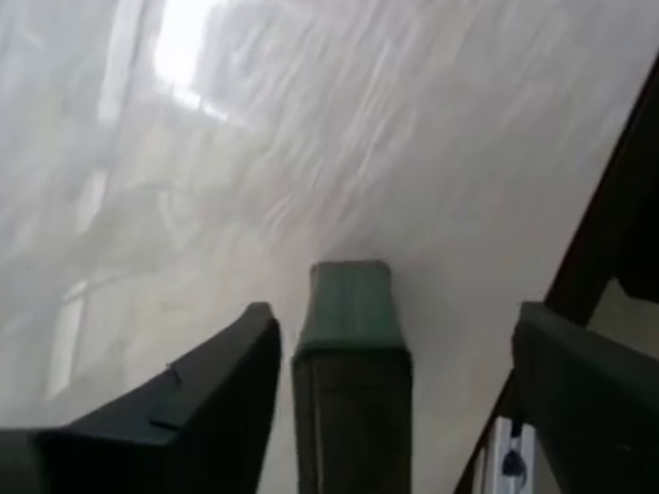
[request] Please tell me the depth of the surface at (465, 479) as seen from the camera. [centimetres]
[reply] The depth is 27.2 cm.
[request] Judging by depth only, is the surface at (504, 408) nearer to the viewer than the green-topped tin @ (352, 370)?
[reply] No
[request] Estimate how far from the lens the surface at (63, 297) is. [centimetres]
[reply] 23.6 cm from the camera.
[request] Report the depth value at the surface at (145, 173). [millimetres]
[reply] The camera is 223 mm from the surface at (145, 173).
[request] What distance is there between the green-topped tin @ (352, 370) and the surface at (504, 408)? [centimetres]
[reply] ~16.2 cm
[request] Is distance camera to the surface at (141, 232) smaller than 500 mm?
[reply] Yes
